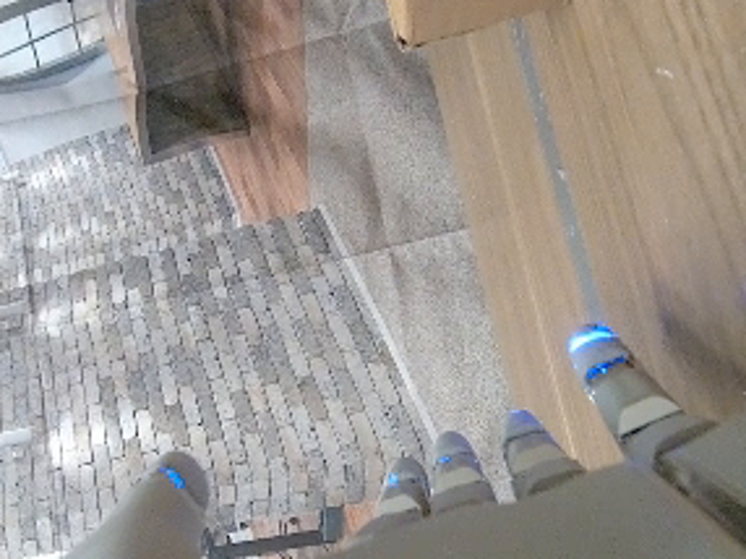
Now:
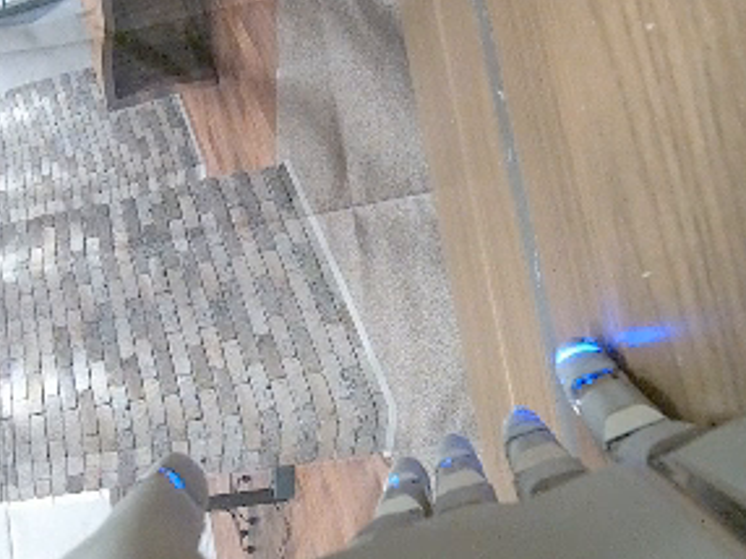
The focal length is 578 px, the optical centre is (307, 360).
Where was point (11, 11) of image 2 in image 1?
[45, 74]
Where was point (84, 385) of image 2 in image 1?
[131, 433]
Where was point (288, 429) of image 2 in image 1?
[333, 470]
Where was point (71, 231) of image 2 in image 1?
[112, 283]
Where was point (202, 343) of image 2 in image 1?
[244, 387]
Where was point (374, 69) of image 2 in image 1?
[403, 110]
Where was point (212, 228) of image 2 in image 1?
[250, 275]
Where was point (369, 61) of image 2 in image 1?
[398, 103]
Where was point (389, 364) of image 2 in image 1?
[433, 401]
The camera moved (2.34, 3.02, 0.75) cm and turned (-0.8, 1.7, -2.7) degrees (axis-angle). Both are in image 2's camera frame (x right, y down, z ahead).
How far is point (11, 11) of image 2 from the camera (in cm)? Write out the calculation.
Same point in image 1: (45, 74)
Lens distortion: small, but non-square pixels can throw off triangulation
Estimated depth ~ 64.3 cm
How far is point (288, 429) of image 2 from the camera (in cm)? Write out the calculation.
Same point in image 1: (333, 470)
Lens distortion: small, but non-square pixels can throw off triangulation
Estimated depth ~ 56.8 cm
